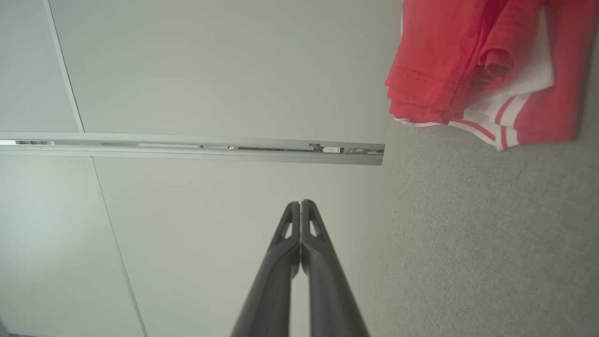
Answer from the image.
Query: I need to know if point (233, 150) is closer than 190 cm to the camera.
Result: yes
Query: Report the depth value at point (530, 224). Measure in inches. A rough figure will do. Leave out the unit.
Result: 5
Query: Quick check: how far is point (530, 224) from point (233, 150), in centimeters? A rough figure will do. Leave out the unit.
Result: 74
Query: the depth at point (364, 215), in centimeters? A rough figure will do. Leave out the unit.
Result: 80
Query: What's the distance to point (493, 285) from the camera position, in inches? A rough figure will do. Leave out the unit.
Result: 6
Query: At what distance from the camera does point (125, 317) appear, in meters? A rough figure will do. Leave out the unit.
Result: 0.92
